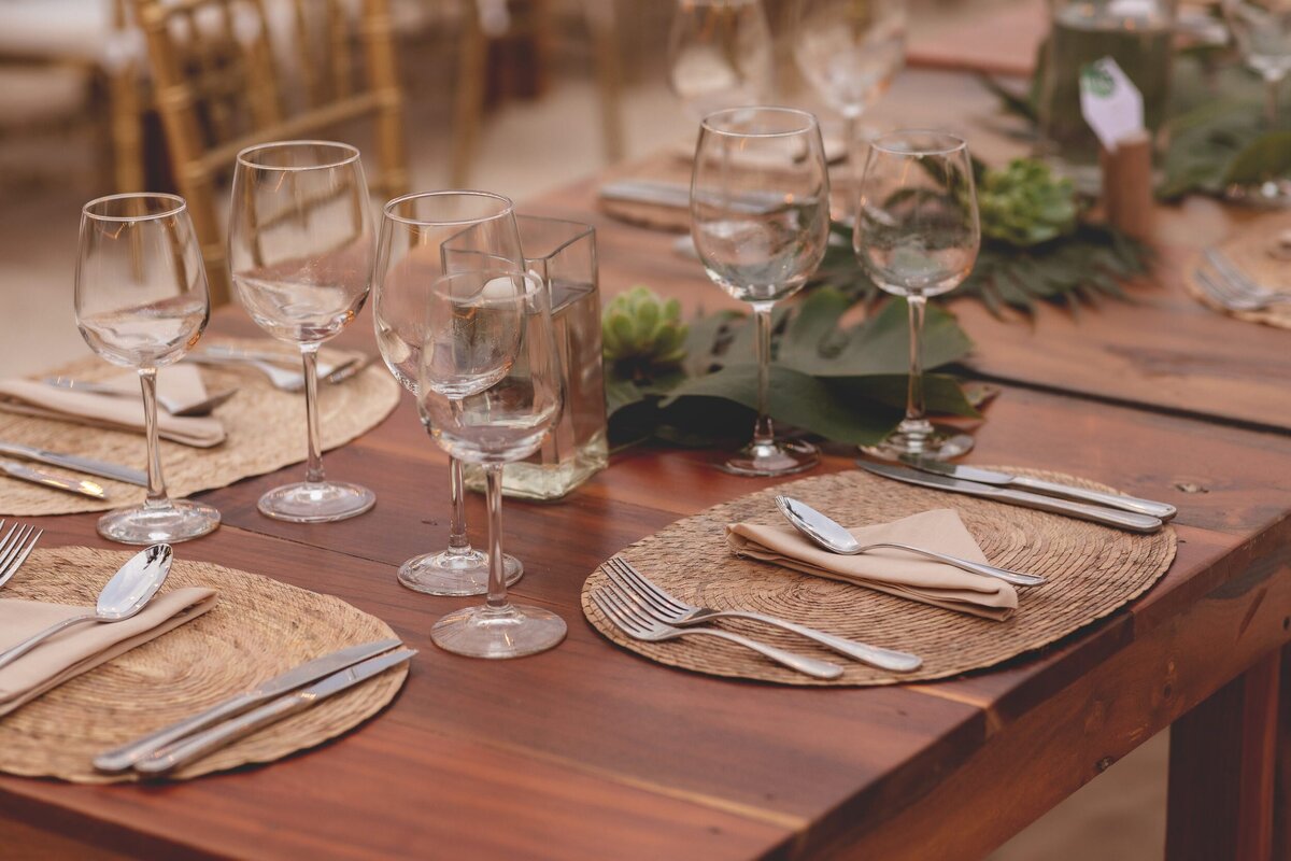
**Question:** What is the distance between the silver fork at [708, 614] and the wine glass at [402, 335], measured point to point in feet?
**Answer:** 0.8 ft.

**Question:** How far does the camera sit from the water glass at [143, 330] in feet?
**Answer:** 4.8 ft.

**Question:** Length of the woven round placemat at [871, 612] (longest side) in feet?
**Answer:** 1.1 ft.

